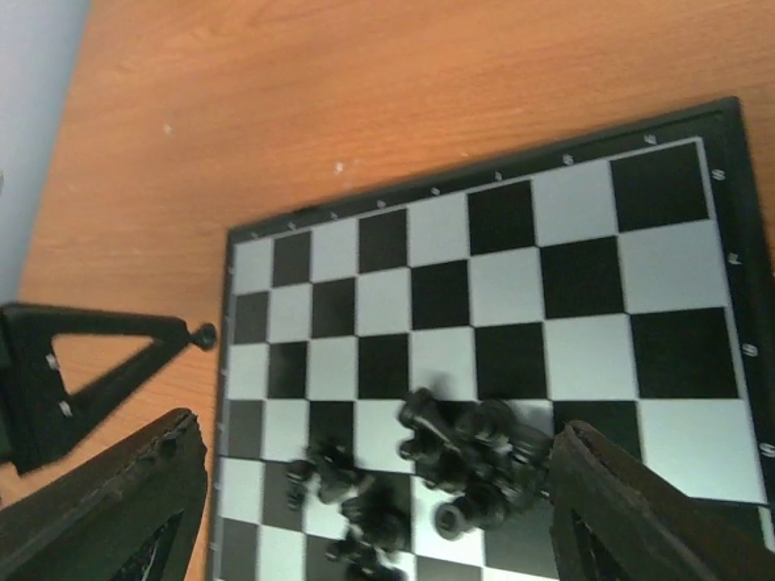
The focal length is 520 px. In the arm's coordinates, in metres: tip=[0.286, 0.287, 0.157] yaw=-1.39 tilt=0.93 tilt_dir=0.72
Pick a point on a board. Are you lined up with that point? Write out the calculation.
Board: at (583, 278)
Where the gripper would land if lowered straight down: (572, 421)
Gap right in the picture ≈ 0.010 m
Gap up in the picture ≈ 0.055 m
Picture right, in the arm's axes = (cos(yaw), sin(yaw)) = (cos(-1.39), sin(-1.39)) = (0.180, -0.984)
Picture up, in the arm's axes = (-sin(yaw), cos(yaw)) = (0.984, 0.180)
Move = gap right × picture right + gap up × picture up = 0.010 × (0.180, -0.984) + 0.055 × (0.984, 0.180) = (0.056, 0.000) m
Goal = tip + move = (0.286, 0.287) + (0.056, 0.000) = (0.342, 0.287) m
Length of the move = √(0.056² + 0.000²) = 0.056 m
Lined up (within 0.02 m)? 0.056 ≥ 0.02, so no
